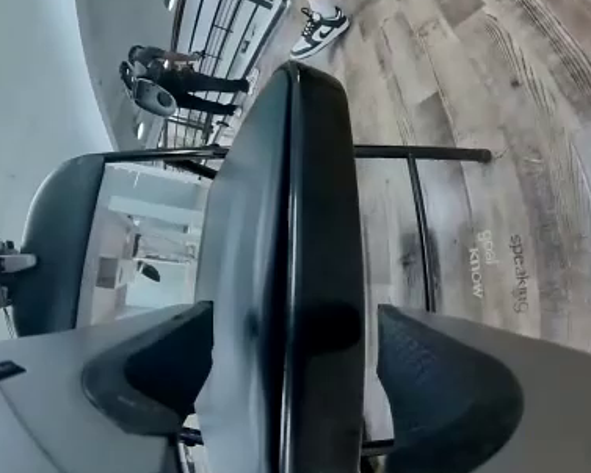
Judging by eye, the spot at (351, 77) is 0.70 meters from the camera.
The z-distance from the camera to the spot at (497, 126) is 0.34 meters.
The range from the camera to the spot at (358, 60) is 0.67 meters.
The distance between the lens and the spot at (284, 50) is 1.30 meters.
The spot at (358, 60) and the spot at (387, 28) sit about 0.15 meters from each other.
Seen from the camera, the spot at (271, 16) lies at a depth of 1.57 meters.
In this photo, of the spot at (438, 10) and the spot at (387, 28), the one closer to the camera is the spot at (438, 10).
The direct distance between the spot at (284, 50) and the spot at (438, 10) works out to 1.23 meters.
